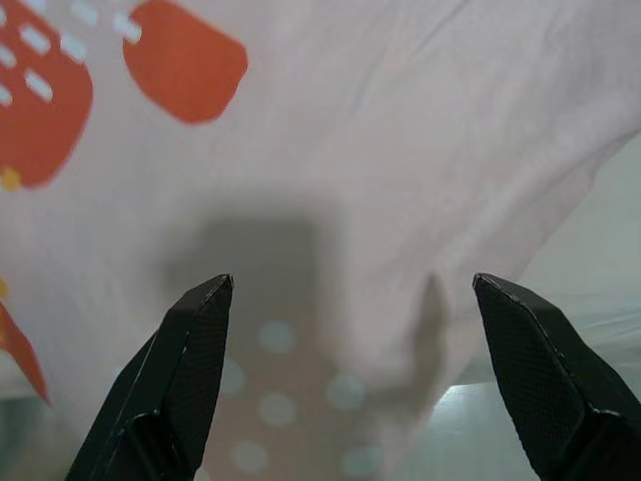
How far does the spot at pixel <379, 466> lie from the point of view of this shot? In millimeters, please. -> 154
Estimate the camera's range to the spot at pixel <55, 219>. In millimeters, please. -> 161
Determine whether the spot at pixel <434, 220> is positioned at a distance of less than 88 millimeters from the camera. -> no
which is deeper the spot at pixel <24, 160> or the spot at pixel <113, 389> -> spot at pixel <24, 160>
